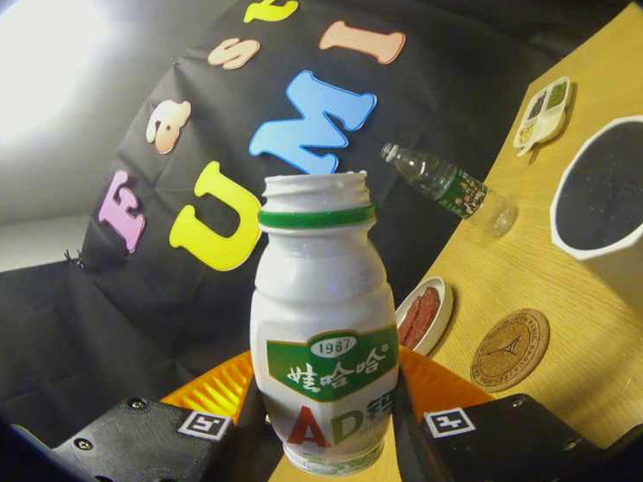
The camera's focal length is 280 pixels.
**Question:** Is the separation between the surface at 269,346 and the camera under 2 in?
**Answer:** no

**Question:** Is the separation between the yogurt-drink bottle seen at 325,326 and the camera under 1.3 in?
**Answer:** no

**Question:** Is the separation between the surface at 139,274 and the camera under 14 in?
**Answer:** no

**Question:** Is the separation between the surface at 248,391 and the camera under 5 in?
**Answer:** yes

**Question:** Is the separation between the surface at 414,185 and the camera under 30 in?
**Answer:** yes

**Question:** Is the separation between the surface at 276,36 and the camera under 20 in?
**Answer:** no

